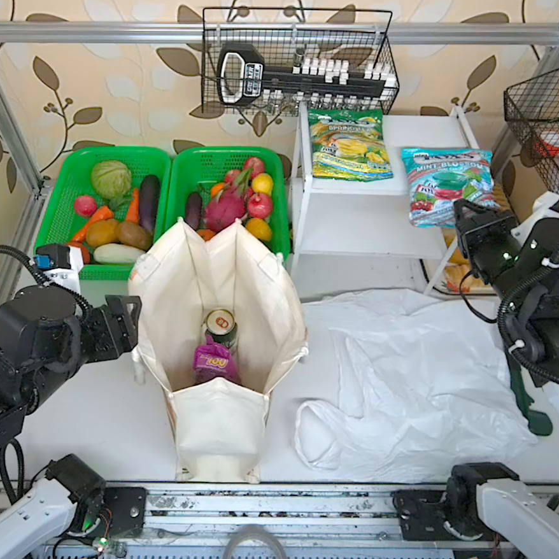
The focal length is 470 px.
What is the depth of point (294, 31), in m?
0.91
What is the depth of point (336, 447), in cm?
81.3
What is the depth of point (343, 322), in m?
0.93
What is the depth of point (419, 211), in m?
0.70
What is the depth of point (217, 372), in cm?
77.8
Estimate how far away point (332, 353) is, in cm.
92.3
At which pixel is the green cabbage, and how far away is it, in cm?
(112, 179), 113.0 cm
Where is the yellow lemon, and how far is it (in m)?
(261, 183), 1.123 m
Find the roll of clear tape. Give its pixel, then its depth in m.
(269, 537), 0.749 m
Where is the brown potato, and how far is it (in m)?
(131, 235), 1.035 m
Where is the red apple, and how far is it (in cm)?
(260, 205), 108.2 cm
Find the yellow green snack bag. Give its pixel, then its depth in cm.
(347, 144), 77.7 cm
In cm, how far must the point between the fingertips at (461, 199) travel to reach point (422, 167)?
8.1
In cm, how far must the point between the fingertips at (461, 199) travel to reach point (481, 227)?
10.8
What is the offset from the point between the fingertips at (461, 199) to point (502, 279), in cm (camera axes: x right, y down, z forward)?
-1.4, 10.5, -13.0
